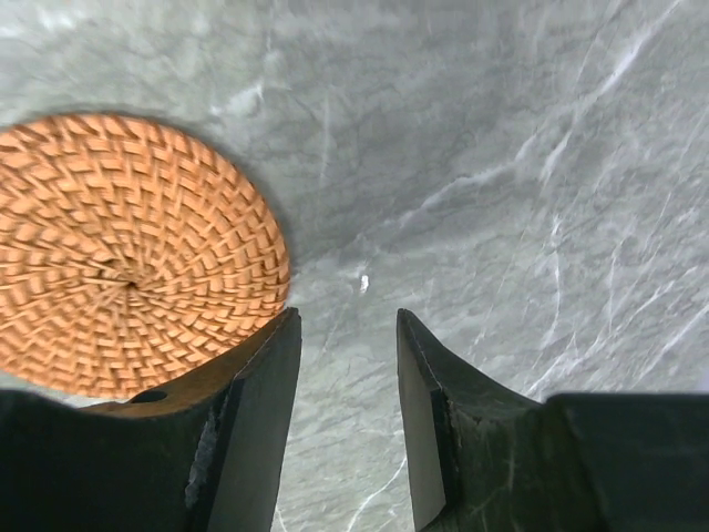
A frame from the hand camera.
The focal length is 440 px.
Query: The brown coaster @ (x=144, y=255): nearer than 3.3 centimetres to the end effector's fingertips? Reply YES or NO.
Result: NO
